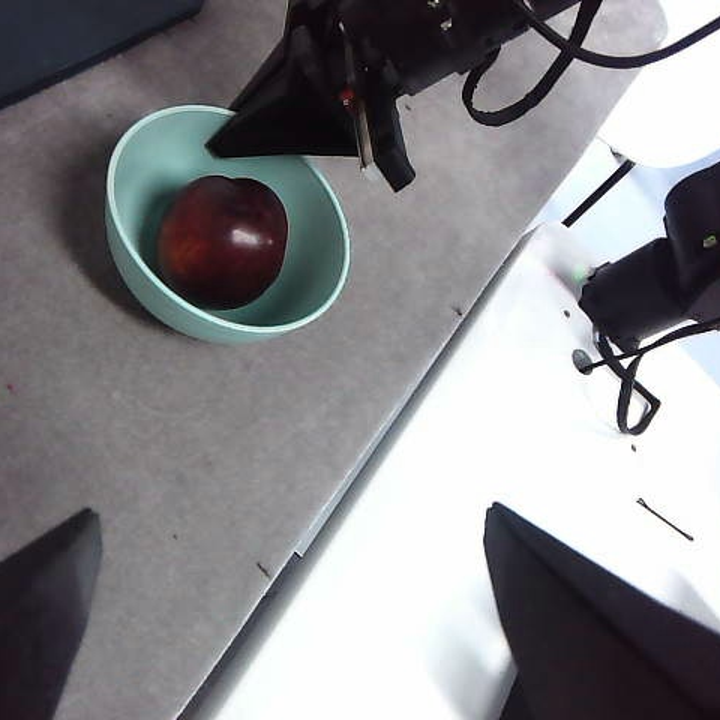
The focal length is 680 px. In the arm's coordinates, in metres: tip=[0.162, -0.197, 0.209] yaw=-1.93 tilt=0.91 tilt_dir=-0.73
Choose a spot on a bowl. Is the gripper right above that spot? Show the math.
Bowl: at (137, 171)
Spot straight below the gripper: (97, 629)
Gap right in the picture ≈ -0.016 m, ignoring height (the point only appears right of the landing spot because of the viewpoint)
Gap up in the picture ≈ 0.197 m
Picture right, in the arm's axes = (cos(yaw), sin(yaw)) = (cos(-1.93), sin(-1.93)) = (-0.352, -0.936)
Picture up, in the arm's axes = (-sin(yaw), cos(yaw)) = (0.936, -0.352)
Move = gap right × picture right + gap up × picture up = -0.016 × (-0.352, -0.936) + 0.197 × (0.936, -0.352) = (0.190, -0.054) m
Target = tip + move = (0.162, -0.197) + (0.190, -0.054) = (0.352, -0.251) m
Distance to move = √(0.190² + (-0.054)²) = 0.198 m
Lined up (within 0.02 m)? 0.198 ≥ 0.02, so no
